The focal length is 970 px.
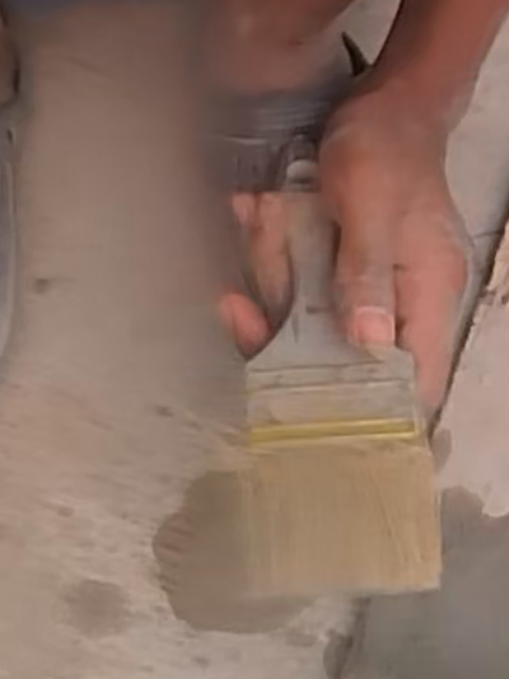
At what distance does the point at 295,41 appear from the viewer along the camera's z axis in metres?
0.43

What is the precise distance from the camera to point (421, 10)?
15.60 inches

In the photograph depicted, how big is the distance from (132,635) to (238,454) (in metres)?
0.09

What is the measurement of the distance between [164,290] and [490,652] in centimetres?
21.0

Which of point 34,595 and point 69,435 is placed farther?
point 69,435

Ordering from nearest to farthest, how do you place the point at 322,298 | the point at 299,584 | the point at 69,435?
the point at 299,584 → the point at 322,298 → the point at 69,435

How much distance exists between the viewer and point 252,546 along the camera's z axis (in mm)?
310

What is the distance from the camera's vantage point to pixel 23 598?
0.37 metres

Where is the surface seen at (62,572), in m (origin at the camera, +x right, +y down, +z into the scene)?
(-0.075, 0.090, 0.381)

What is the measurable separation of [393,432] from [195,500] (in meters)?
0.10

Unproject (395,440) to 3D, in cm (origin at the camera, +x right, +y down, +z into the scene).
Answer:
(4.6, 3.3, 32.5)

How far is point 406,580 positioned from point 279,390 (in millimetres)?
77

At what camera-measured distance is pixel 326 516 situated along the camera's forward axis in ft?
1.02

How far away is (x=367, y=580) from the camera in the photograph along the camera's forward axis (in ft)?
1.00

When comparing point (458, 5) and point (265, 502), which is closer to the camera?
point (265, 502)

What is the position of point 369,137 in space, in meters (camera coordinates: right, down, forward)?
(0.042, -0.075, 0.359)

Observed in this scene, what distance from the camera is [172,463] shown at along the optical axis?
16.05 inches

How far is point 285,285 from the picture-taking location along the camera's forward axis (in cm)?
37.9

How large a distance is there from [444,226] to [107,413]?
165 mm

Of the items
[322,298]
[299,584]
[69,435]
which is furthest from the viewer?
[69,435]

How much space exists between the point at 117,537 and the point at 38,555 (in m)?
0.03

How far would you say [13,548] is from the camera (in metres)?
0.39
